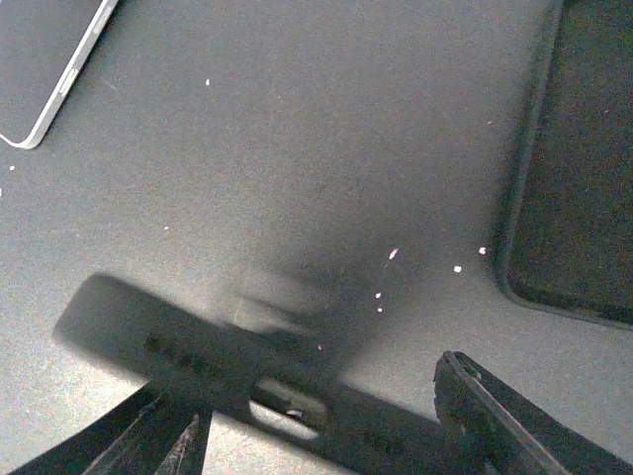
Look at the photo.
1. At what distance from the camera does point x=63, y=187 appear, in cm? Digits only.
23.0
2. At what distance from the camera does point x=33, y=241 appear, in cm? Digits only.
23.3
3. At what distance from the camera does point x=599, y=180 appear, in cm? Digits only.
16.8
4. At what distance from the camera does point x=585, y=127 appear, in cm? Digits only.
17.0
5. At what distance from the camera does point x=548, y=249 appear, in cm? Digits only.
17.1
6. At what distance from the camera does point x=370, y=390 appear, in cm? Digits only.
18.6
